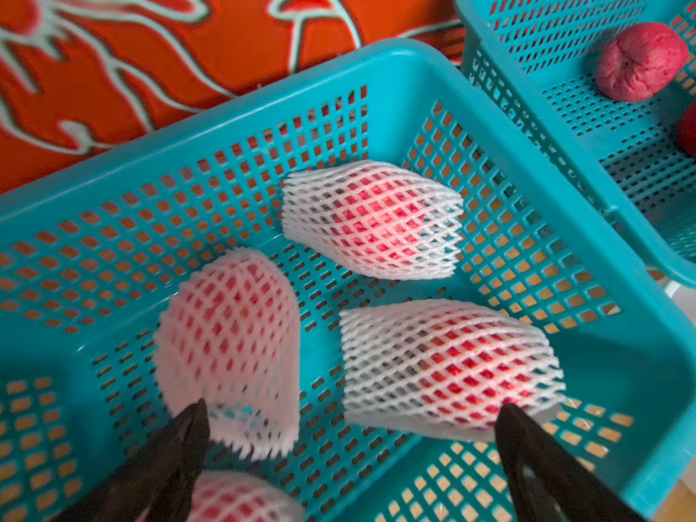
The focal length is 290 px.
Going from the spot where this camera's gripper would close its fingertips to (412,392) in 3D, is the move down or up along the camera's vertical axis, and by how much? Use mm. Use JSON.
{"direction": "down", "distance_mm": 26}

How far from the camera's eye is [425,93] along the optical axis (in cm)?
20.7

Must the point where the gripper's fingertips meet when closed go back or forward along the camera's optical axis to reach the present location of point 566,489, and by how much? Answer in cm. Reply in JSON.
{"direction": "back", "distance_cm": 3.1}

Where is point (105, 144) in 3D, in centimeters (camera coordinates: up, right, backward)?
(9.1, -20.1, -24.5)

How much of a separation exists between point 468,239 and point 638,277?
10.0cm

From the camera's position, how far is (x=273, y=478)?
0.20 meters

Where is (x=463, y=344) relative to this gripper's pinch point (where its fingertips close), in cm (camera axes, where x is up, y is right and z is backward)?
(0.1, 6.7, -7.8)

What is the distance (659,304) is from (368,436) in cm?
18.6

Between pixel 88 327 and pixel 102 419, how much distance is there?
0.06 m

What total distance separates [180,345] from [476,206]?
21.4 cm

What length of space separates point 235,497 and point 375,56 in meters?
0.25

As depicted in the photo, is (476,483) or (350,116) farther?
(350,116)

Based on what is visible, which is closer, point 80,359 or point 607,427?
point 607,427

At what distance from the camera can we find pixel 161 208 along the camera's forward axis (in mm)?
185

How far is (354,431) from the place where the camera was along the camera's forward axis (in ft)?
0.70

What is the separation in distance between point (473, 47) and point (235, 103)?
19.0 centimetres

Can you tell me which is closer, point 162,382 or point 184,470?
point 184,470

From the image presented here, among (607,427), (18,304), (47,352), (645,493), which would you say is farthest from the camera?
(47,352)

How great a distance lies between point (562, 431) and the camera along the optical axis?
162 mm

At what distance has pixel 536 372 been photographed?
0.16 meters

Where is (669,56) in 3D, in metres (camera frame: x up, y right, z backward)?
(0.195, 0.326, -0.282)

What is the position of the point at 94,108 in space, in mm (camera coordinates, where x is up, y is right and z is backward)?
(107, -189, -220)

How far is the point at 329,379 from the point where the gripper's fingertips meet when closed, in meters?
0.13

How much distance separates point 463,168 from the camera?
21.1 cm

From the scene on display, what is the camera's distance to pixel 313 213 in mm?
204

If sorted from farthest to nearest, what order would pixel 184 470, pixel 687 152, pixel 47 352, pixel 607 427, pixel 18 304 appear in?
pixel 687 152
pixel 47 352
pixel 18 304
pixel 607 427
pixel 184 470

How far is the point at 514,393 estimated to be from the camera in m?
0.16
